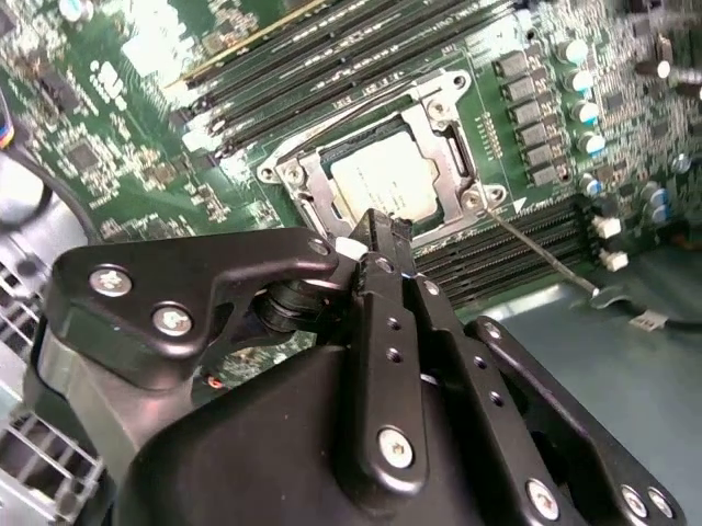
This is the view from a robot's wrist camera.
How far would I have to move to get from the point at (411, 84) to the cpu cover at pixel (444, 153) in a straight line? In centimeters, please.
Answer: Best guess: 3.3 cm.
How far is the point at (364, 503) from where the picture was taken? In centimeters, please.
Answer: 6.0 cm or so.
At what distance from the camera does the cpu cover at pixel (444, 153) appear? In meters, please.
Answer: About 0.192 m.
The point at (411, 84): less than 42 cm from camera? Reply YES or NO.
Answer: YES
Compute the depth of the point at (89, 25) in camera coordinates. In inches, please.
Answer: Its depth is about 6.9 in.
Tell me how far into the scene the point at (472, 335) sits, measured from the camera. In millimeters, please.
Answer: Looks like 118 mm.
